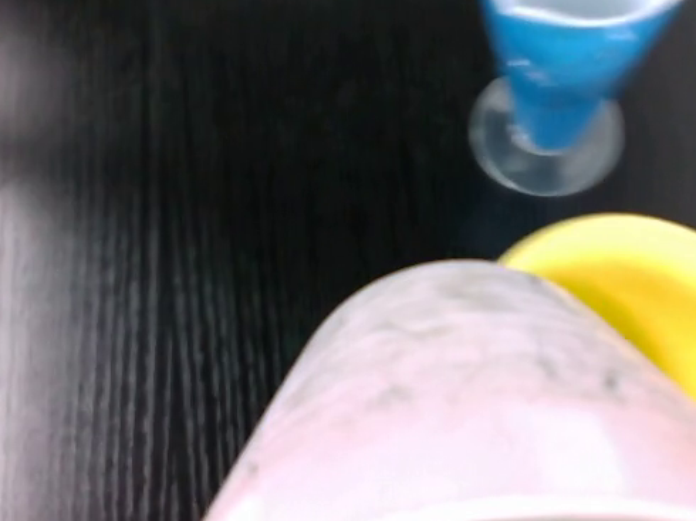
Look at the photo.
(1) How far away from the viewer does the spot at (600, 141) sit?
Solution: 30.2 centimeters.
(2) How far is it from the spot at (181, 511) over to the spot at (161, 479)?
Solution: 1.3 centimeters.
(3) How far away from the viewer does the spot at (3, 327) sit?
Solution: 31.4 centimeters.
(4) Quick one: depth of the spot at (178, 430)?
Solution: 29.8 centimeters.
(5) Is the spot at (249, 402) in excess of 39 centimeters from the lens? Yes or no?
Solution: No.
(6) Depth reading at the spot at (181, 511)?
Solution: 29.2 centimeters.
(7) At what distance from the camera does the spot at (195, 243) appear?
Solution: 31.4 centimeters.
